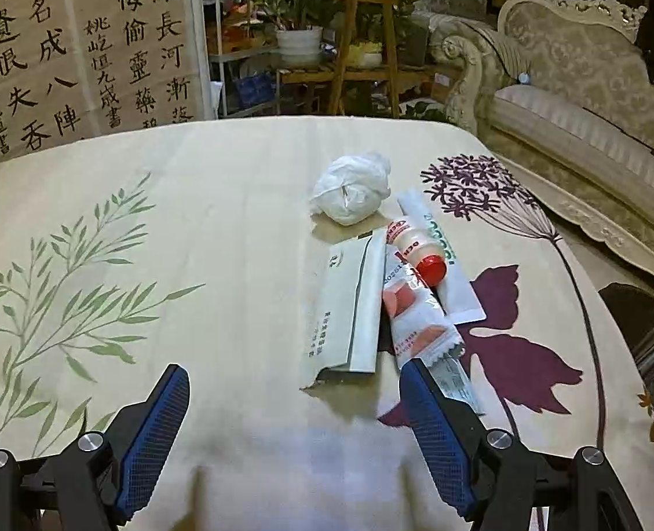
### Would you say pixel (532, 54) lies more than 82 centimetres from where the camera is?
Yes

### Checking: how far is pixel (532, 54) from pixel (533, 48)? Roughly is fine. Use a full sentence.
The distance of pixel (532, 54) from pixel (533, 48) is about 4 centimetres.

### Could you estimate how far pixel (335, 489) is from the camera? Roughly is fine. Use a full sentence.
The distance from the camera to pixel (335, 489) comes out to 11 centimetres.

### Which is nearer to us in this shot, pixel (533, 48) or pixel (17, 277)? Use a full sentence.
Of pixel (533, 48) and pixel (17, 277), the camera is closer to pixel (17, 277).

